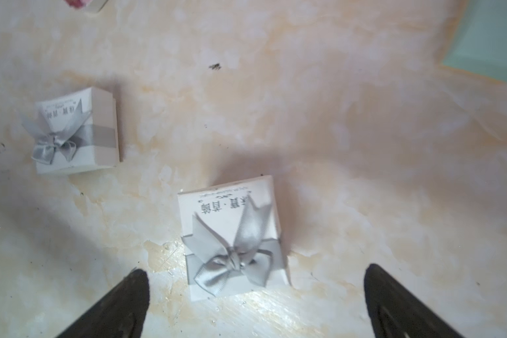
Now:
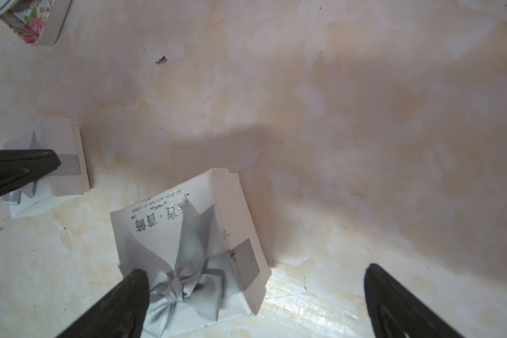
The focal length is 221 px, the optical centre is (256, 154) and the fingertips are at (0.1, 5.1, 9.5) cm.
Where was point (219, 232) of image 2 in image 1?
[273, 224]
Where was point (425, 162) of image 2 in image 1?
[410, 199]
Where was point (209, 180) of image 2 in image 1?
[269, 183]
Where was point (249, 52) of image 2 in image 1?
[297, 84]
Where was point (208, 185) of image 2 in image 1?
[267, 188]
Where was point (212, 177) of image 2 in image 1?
[270, 183]
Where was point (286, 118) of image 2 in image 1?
[318, 145]
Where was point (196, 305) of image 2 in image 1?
[249, 274]
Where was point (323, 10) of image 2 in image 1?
[361, 72]
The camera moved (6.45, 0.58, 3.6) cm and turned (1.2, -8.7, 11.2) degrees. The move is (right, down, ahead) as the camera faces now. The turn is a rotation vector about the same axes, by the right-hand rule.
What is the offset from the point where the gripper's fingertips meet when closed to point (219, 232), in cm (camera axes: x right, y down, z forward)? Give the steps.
Match in image 1: (273, 224)
Lens distortion: small
With the camera's turn undone = (273, 224) rotated by (-1.2, 8.7, -11.2) degrees = (322, 223)
Disparity in x = 322 - 219 = 103 px
Pixels from centre = 322 - 256 = 66 px
Depth = (focal length * move right - pixels from centre * move ahead) / disparity = (221 * 6.45 - 66 * 3.6) / 103 = (1425.45 - 237.6) / 103 = 1187.85 / 103 = 11.5 cm
Right of the camera ~ -1.9 cm
Down from the camera ~ 3.8 cm
Offset = (right, down, depth) - fingertips = (-1.9, 3.8, 11.5) - (0.1, 5.1, 9.5) = (-2.0, -1.3, 2.0) cm
Between the fingers? no
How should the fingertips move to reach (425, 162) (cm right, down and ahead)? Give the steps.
Match in image 1: (410, 199)
Lens distortion: small
With the camera's turn undone = (410, 199) rotated by (-1.2, 8.7, -11.2) degrees = (474, 172)
Disparity in x = 474 - 425 = 49 px
Pixels from centre = 474 - 256 = 218 px
Depth = (focal length * move right - pixels from centre * move ahead) / disparity = (221 * 6.45 - 218 * 3.6) / 49 = (1425.45 - 784.8) / 49 = 640.65 / 49 = 13.1 cm
Right of the camera = (x - centre x) * depth / focal length = (425 - 256) * 13.1 / 221 = 10.0 cm
Down from the camera = (y - centre y) * depth / focal length = (162 - 154) * 13.1 / 221 = 0.5 cm
Offset = (right, down, depth) - fingertips = (10.0, 0.5, 13.1) - (0.1, 5.1, 9.5) = (9.9, -4.6, 3.6) cm
Between the fingers? no
